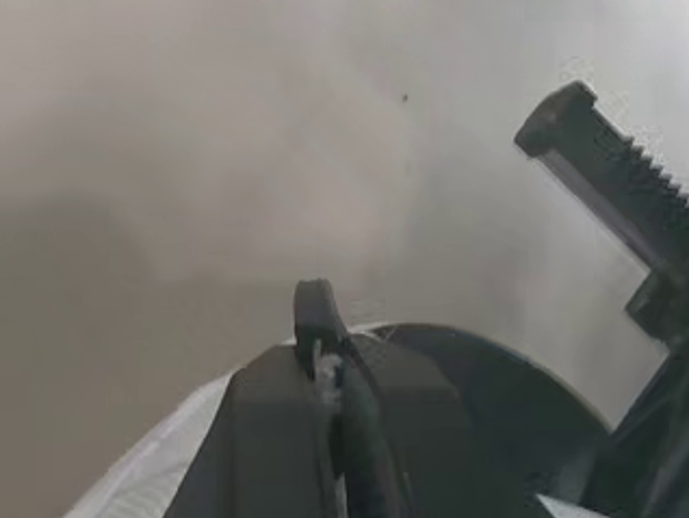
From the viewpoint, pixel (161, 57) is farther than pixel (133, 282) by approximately 1.2in.
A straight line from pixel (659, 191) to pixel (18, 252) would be 4.2in long.
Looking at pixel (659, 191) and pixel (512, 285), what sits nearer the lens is pixel (659, 191).
